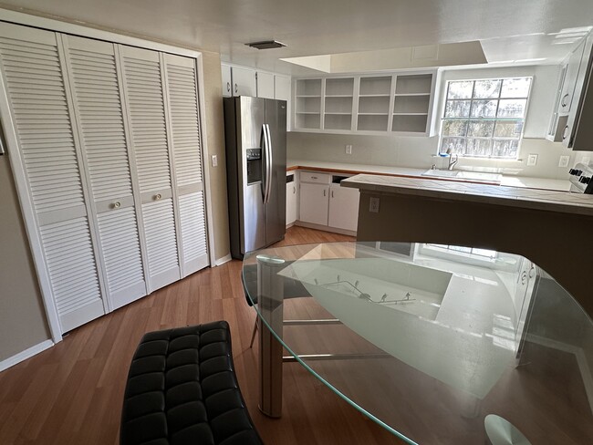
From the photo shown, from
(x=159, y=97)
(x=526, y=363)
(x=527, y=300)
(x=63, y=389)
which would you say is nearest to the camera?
(x=526, y=363)

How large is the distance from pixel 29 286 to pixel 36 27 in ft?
5.23

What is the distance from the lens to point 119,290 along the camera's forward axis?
2.66 meters

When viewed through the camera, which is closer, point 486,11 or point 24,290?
point 486,11

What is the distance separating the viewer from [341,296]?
158cm

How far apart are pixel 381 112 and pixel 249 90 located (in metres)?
1.80

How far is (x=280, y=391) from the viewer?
66.3 inches

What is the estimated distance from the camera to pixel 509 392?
101cm

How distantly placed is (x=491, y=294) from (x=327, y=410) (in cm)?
104

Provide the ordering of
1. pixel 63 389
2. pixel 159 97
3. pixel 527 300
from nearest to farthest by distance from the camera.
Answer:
1. pixel 527 300
2. pixel 63 389
3. pixel 159 97

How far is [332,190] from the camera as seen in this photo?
4.39 metres

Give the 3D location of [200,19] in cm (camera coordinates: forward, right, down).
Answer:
(199, -59, -124)

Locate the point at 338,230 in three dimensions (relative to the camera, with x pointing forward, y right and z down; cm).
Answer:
(455, 58, 11)

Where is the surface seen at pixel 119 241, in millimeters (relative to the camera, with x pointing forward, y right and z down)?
(2580, -1408, 148)

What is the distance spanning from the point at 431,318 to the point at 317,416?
0.85 metres

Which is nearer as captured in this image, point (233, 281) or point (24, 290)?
point (24, 290)

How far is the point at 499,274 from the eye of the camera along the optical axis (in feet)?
5.77

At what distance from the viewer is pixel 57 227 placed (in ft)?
7.18

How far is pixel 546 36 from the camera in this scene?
7.41 ft

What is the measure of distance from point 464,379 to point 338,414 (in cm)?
91

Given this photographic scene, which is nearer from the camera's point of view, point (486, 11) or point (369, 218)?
point (486, 11)

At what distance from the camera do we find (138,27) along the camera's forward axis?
2.25 m

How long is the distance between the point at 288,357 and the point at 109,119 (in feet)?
6.84
